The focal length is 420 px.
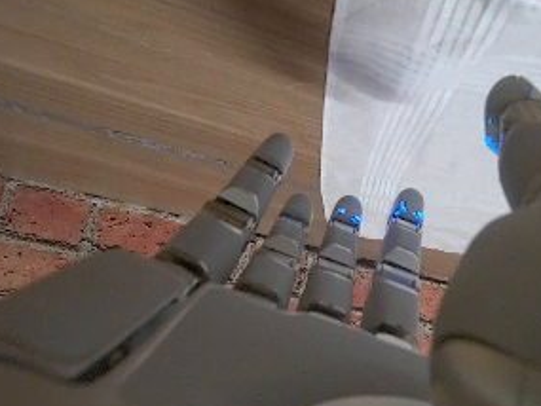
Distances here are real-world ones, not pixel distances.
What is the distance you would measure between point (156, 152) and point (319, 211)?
17.4cm

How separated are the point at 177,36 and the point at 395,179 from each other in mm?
187

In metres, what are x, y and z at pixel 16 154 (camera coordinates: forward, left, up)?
(0.523, 0.262, 0.047)

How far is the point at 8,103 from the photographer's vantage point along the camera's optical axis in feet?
1.243

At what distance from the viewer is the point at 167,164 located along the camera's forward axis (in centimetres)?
43.6

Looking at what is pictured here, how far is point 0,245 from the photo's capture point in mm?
607

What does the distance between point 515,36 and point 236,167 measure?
27.6cm

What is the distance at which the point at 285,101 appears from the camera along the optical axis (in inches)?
10.40

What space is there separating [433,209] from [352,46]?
22.8cm

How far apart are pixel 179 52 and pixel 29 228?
18.09 inches

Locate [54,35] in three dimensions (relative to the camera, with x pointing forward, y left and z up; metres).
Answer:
(0.264, 0.113, 0.084)

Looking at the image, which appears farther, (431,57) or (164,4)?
(164,4)

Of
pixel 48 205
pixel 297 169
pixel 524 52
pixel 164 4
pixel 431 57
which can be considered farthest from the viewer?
pixel 48 205

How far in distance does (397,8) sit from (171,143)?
25.0 cm

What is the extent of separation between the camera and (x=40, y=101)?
1.179ft

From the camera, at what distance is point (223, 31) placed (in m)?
0.217

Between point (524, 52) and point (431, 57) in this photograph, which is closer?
point (524, 52)

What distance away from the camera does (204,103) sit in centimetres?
29.5

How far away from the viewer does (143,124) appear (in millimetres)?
355

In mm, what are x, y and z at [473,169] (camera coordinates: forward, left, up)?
(284, -148, 23)

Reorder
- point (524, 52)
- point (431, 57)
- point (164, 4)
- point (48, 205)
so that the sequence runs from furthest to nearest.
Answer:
1. point (48, 205)
2. point (164, 4)
3. point (431, 57)
4. point (524, 52)

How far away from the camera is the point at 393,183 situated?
33.9 centimetres
